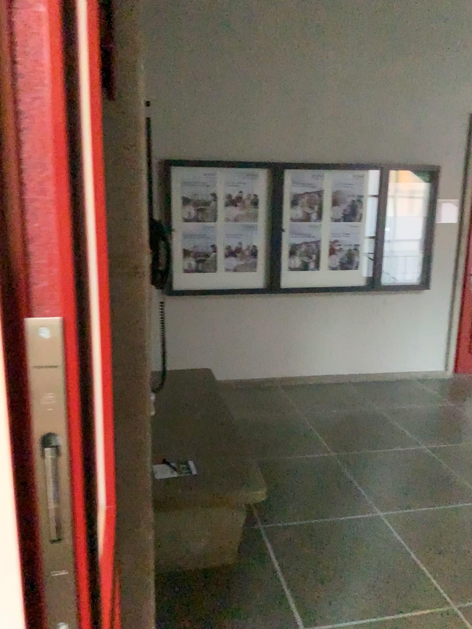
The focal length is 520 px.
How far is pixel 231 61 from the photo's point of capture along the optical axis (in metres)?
4.23

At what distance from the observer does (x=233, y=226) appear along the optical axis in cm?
450

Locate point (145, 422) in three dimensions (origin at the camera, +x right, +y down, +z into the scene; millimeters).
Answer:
(-196, 251, 1144)

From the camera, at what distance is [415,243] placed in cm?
484

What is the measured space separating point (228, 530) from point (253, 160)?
304 cm

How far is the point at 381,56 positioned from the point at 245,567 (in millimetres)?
4085

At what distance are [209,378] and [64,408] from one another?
3300 mm

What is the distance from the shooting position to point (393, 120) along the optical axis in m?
4.58

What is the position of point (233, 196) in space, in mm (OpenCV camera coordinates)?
(-12, -943, 4449)

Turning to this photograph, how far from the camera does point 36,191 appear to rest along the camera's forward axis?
0.45 m

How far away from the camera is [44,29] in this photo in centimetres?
42

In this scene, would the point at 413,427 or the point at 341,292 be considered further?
the point at 341,292

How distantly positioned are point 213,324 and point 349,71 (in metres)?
2.45

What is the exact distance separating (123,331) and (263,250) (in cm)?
360

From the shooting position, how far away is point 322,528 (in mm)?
2725

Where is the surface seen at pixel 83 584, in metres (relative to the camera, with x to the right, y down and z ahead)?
(-0.16, 0.30, 0.56)

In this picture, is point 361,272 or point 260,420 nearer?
point 260,420

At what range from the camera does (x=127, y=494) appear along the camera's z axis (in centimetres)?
117

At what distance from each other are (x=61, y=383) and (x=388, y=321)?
476cm

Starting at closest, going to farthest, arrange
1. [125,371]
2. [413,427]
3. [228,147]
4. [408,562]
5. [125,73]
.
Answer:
[125,73], [125,371], [408,562], [413,427], [228,147]

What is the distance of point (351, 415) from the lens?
165 inches

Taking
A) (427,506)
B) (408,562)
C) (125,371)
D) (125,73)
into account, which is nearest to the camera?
(125,73)

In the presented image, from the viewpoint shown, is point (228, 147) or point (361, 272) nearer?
point (228, 147)
